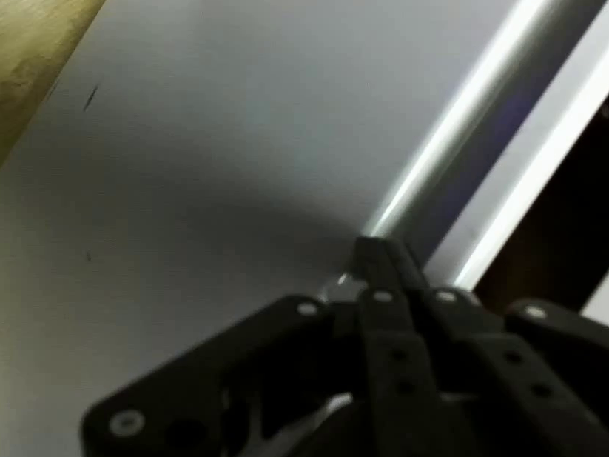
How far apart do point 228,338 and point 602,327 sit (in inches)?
3.16

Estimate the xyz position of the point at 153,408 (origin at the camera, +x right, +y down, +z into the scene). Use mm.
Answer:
(-25, 30, 88)

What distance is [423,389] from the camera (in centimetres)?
9.0

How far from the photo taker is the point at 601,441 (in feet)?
0.255

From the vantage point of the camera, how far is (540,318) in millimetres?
121

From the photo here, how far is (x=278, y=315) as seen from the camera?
0.117 meters

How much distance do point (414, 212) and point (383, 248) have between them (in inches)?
1.03

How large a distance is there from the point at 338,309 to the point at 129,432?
6.1cm

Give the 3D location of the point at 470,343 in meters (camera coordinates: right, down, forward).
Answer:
(0.031, 0.022, 0.105)

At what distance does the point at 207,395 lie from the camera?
0.091m

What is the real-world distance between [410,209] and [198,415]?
0.361ft

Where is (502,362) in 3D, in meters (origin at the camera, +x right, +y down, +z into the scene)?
(0.035, 0.024, 0.098)

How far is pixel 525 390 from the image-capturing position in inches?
3.59

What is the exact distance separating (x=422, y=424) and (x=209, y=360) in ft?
0.135

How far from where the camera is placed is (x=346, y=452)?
84mm

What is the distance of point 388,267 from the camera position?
0.481ft

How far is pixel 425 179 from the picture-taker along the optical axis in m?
0.177
